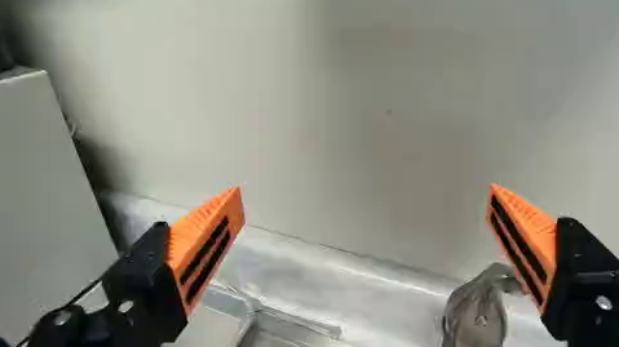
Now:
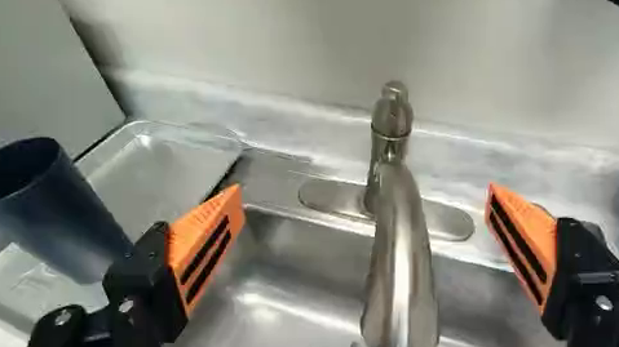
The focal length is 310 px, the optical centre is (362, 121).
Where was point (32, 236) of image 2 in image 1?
out of view
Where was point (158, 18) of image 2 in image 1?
[178, 148]
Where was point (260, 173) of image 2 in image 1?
out of view
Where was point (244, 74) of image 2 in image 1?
[267, 215]
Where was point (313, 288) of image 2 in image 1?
out of view
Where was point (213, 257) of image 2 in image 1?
on the gripper
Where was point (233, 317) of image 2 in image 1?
out of view
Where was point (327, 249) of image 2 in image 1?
out of view
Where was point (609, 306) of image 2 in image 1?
on the gripper
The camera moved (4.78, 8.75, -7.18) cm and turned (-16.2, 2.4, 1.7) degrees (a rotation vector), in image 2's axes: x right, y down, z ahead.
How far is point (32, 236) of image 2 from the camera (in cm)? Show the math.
In image 1: out of view, so can't triangulate
Depth ≈ 29.1 cm
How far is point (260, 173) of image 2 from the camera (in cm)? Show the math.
In image 1: out of view, so can't triangulate
Depth ≈ 50.8 cm
